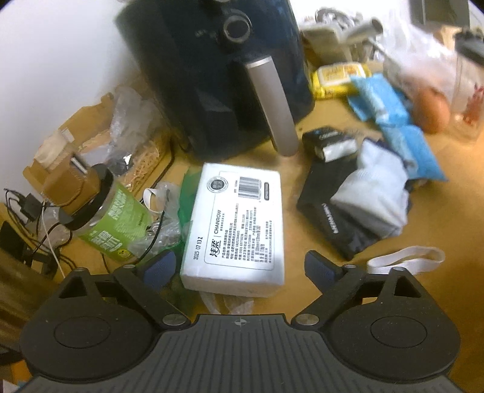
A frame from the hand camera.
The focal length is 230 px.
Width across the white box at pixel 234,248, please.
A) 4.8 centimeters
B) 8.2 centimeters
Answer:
B
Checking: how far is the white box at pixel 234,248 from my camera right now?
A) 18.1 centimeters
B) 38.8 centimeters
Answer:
A
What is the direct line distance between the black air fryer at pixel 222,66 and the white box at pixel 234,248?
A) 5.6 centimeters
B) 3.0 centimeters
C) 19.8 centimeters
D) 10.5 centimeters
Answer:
C
